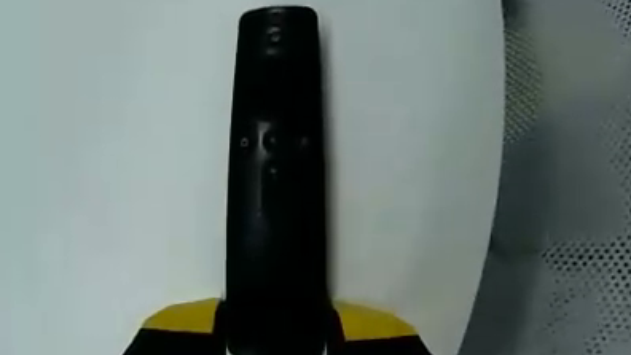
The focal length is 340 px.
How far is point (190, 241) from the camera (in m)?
0.132
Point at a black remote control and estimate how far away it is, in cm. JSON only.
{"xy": [278, 290], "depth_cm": 10.5}
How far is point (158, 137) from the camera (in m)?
0.147
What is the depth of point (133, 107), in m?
0.153
